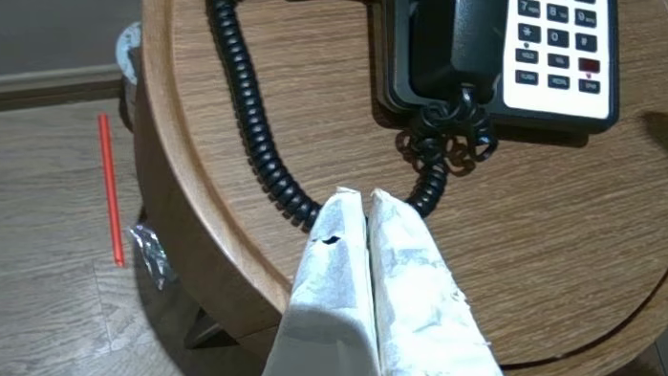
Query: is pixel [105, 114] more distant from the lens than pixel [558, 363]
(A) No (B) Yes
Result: B
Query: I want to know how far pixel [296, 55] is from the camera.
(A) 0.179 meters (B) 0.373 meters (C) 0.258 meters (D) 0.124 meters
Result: B
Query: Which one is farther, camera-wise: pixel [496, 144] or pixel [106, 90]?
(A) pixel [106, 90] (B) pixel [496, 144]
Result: A
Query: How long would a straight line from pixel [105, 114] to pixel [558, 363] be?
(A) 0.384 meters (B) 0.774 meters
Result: B
